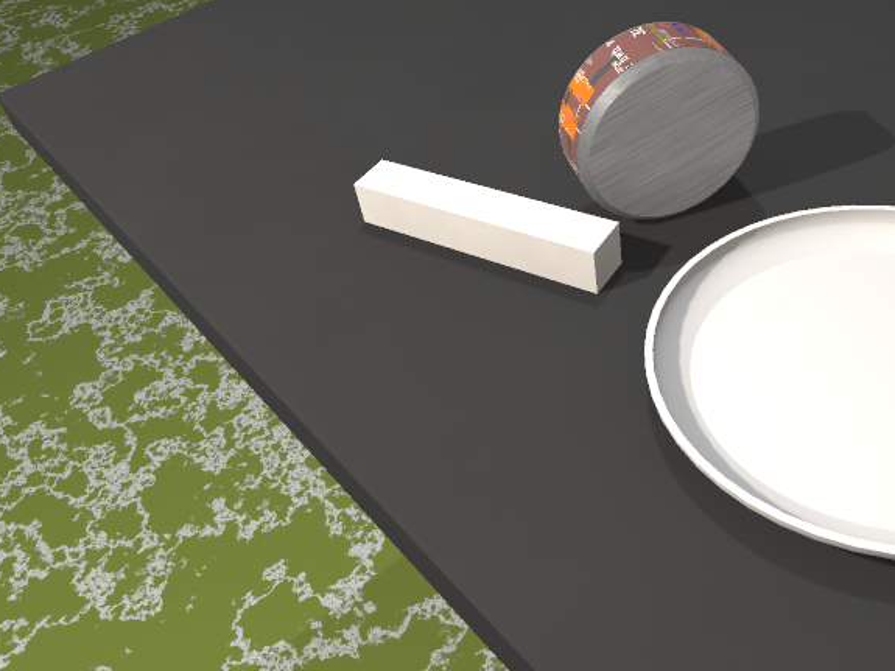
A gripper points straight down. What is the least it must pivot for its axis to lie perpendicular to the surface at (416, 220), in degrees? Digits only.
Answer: 90
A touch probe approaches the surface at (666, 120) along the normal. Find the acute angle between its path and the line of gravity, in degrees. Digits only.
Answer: 90
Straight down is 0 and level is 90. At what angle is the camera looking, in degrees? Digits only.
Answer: 47
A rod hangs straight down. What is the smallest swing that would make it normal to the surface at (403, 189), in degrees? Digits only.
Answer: 1
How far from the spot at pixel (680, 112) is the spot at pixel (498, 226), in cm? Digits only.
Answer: 9.2
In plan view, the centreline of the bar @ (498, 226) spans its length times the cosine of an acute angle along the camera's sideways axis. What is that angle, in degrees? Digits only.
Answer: 35
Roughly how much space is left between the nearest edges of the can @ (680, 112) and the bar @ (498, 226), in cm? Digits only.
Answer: 1.1
